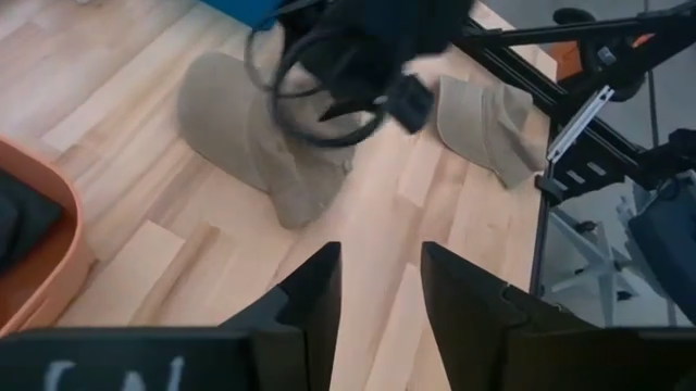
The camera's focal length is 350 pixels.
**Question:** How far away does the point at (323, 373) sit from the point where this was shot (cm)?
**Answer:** 7.7 cm

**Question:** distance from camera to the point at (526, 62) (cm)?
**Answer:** 69.4 cm

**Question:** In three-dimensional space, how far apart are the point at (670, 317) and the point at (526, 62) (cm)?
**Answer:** 219.9 cm

